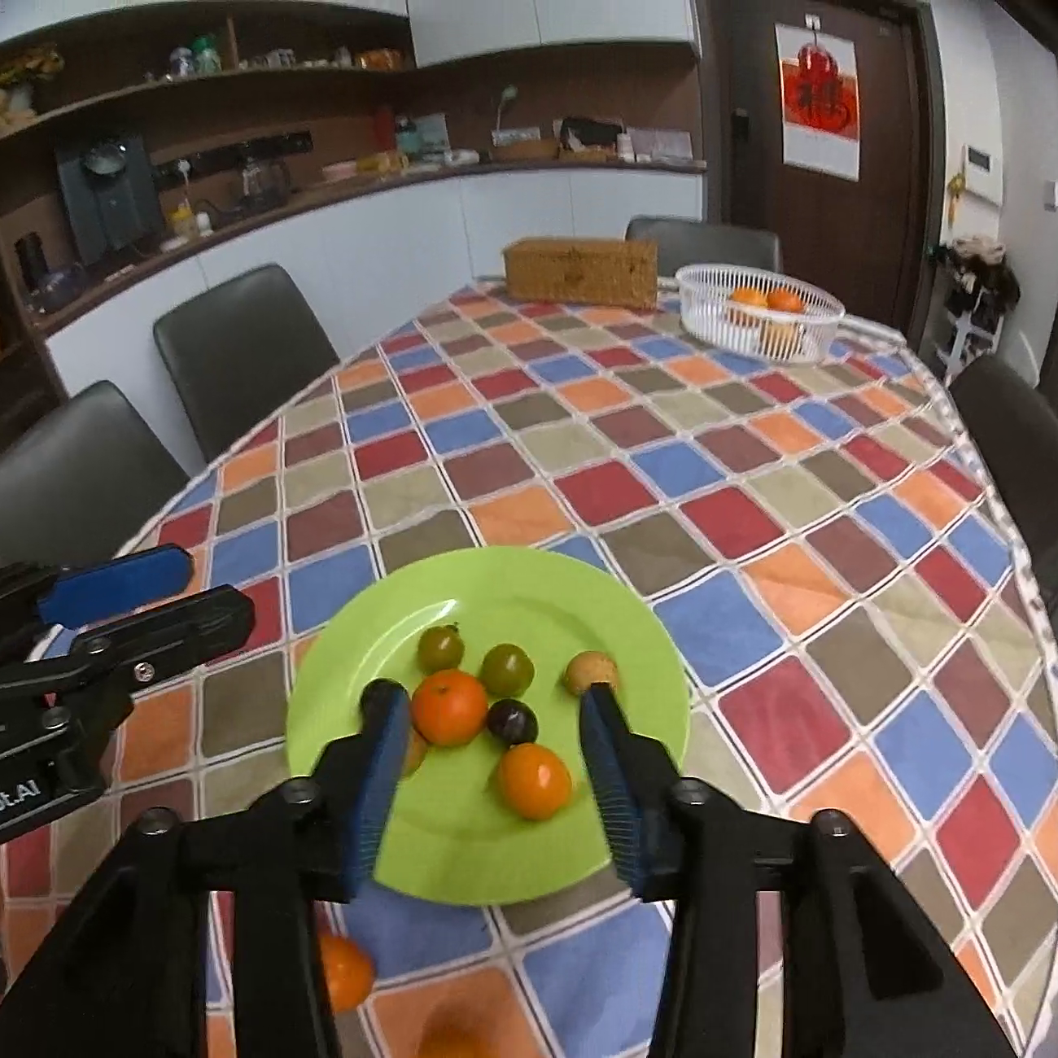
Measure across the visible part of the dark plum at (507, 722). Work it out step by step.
True size ≈ 2.5 cm
Endpoints: (487, 727), (535, 717)
Size in pixels = √((535 - 487)² + (727 - 717)²) = 49 px
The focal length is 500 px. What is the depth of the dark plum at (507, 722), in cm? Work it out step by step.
Distance from the camera = focal length × true size / size in pixels = 500 × 2.5 / 49 = 25.5 cm
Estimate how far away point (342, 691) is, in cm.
27.7
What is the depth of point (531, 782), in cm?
21.3
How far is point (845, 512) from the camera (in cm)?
35.0
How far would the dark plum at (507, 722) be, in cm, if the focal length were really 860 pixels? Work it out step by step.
Distance from the camera = focal length × true size / size in pixels = 860 × 2.5 / 49 = 43.9 cm
